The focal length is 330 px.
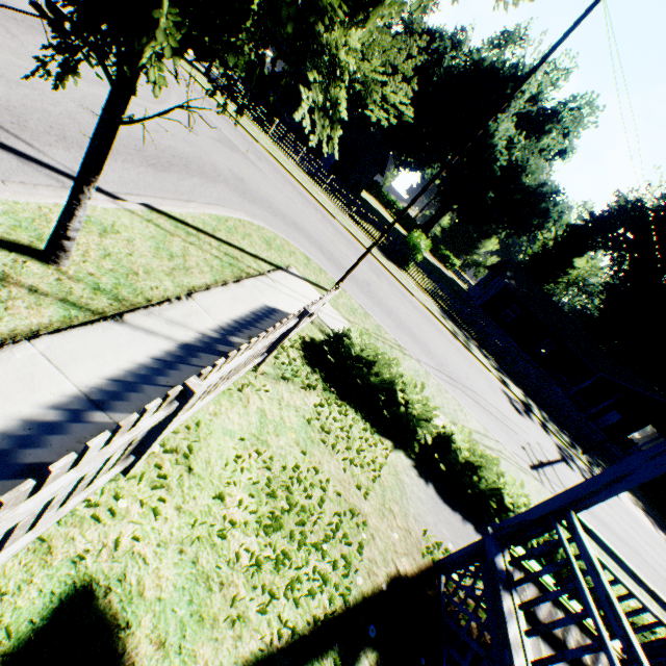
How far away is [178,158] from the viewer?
29.4 ft

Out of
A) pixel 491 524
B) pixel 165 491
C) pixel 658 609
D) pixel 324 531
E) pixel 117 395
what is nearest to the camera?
pixel 165 491

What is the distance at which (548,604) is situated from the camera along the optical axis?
437 centimetres

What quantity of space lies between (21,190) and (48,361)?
9.78 feet

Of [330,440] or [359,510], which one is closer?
[359,510]

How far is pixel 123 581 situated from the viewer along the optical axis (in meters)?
2.49

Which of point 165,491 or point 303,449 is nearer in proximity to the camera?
point 165,491

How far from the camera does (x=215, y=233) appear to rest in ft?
23.7

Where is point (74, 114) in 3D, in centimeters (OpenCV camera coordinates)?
(-528, -445, 680)

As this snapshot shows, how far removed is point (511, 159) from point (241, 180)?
30994 mm

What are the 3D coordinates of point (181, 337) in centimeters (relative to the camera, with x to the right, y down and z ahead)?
(-202, 6, 445)

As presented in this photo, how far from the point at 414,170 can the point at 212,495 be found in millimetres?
68835

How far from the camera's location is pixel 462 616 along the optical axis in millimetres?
4492

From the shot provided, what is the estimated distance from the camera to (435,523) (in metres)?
5.62

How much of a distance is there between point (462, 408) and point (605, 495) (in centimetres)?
681

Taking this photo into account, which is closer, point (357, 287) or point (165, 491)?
point (165, 491)

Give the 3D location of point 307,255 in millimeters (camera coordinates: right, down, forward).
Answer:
(-807, -2455, 10547)

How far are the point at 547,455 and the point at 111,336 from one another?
670 inches

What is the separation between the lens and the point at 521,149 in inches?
1211

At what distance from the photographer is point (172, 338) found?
14.2 ft

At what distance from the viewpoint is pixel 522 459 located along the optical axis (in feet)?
38.3

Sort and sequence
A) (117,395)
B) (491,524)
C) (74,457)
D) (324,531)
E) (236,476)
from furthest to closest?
(491,524) → (324,531) → (236,476) → (117,395) → (74,457)

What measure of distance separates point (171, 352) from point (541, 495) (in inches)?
439
